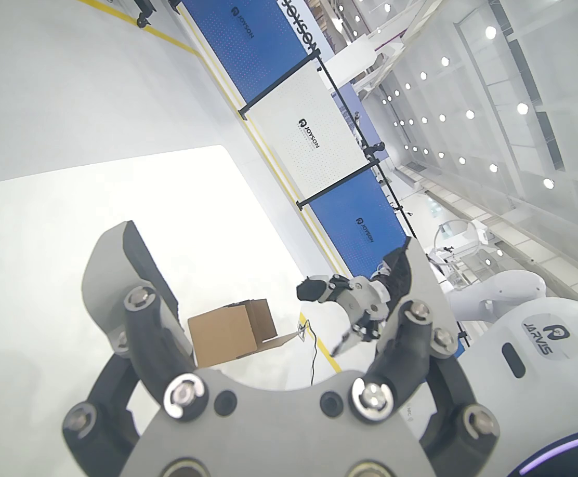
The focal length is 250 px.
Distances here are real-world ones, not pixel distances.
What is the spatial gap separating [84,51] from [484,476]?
2275 millimetres

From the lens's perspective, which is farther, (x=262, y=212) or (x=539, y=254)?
(x=539, y=254)

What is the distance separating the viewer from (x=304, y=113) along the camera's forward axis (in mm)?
2971

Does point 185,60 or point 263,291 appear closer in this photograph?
point 263,291

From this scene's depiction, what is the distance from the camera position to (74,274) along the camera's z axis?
28.9 cm

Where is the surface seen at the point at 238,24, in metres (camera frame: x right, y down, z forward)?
(-0.589, -2.532, 2.725)

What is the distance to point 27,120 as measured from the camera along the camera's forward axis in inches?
33.69

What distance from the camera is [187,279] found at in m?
0.456

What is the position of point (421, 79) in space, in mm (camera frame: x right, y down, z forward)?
(3192, -3800, 5723)

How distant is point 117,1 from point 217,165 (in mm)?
2306

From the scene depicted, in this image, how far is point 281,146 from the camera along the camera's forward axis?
3.218 metres

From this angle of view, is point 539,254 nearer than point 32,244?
No

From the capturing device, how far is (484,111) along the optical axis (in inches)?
187.78

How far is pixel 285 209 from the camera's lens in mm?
3016

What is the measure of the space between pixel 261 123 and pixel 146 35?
152.1 centimetres

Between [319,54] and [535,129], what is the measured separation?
414.2 cm

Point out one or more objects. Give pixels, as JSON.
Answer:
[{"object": "brown carton", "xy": [231, 332]}]

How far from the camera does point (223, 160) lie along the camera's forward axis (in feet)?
2.584
